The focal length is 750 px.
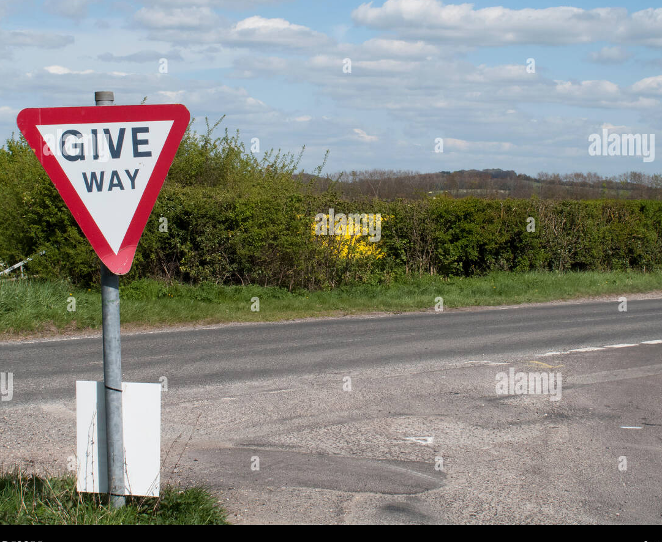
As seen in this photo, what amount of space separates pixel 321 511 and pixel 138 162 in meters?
2.59

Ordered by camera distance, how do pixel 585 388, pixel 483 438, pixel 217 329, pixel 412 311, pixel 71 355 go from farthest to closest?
pixel 412 311
pixel 217 329
pixel 71 355
pixel 585 388
pixel 483 438

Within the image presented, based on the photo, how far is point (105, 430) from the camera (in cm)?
373

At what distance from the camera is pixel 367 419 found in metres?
7.47

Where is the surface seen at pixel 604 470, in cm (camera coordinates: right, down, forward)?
(213, 156, 580)

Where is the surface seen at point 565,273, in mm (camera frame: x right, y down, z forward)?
(7194, 66, 22741)

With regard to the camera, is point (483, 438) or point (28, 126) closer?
point (28, 126)

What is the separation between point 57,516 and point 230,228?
14.3 m

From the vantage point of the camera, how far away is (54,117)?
361 cm

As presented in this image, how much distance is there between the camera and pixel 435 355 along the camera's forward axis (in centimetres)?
1104

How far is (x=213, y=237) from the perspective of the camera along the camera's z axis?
1769 cm

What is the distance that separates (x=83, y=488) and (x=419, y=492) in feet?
8.08

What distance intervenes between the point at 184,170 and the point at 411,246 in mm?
6906

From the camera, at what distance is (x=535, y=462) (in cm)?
606

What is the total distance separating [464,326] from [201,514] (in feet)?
34.0

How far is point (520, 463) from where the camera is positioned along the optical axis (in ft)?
19.8

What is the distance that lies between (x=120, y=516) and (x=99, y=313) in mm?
10537

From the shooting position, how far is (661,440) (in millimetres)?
6724

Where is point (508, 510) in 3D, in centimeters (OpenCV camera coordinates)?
(117, 158, 493)

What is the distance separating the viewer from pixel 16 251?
57.0 ft
